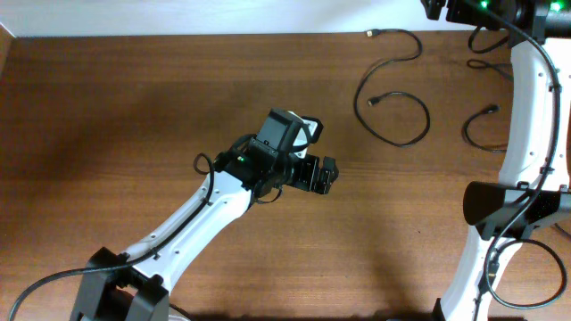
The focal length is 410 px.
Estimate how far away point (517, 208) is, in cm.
48.3
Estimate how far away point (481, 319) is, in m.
0.650
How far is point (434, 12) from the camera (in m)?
0.650
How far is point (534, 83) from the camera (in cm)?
48.0
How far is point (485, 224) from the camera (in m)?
0.550
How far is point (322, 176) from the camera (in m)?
0.720
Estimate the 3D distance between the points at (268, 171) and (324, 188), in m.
0.171
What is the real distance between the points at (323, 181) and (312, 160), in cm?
4.2
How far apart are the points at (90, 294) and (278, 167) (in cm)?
32.6
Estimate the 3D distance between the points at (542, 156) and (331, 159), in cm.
32.6
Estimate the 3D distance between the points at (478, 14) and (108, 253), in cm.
60.0
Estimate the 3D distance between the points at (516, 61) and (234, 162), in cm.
38.9
